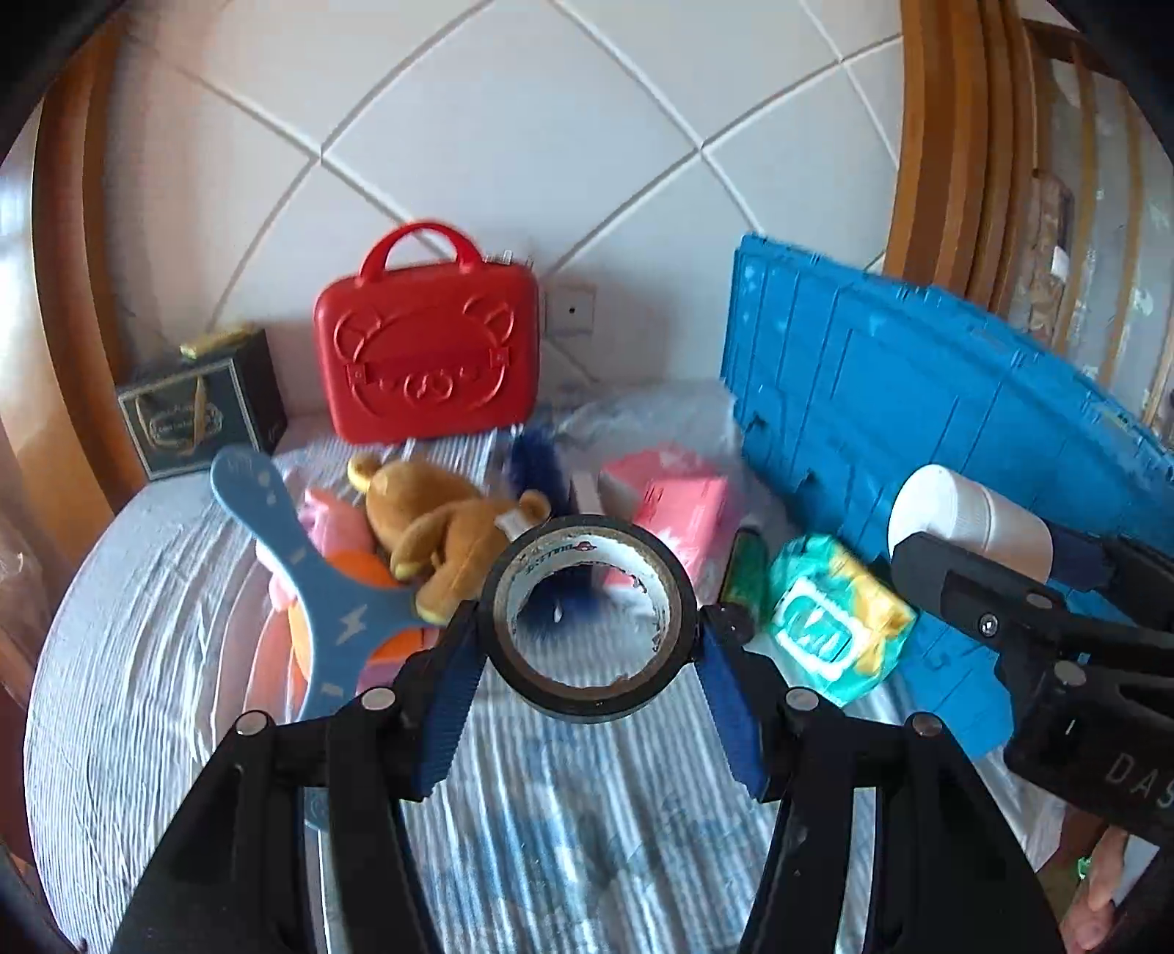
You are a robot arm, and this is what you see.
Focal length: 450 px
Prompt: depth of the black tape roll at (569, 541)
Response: 4.8 in

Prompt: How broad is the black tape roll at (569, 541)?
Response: 2.1 in

